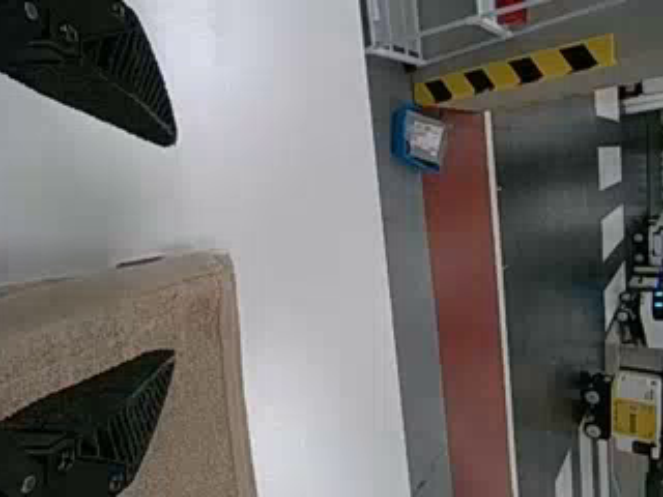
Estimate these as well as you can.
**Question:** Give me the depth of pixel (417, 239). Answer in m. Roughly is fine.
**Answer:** 2.1 m

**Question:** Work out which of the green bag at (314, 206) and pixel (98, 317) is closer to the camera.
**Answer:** I don't see the green bag anywhere in the frame.

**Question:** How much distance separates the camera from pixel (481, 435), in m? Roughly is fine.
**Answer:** 2.6 m

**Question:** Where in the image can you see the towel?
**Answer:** (204, 311)

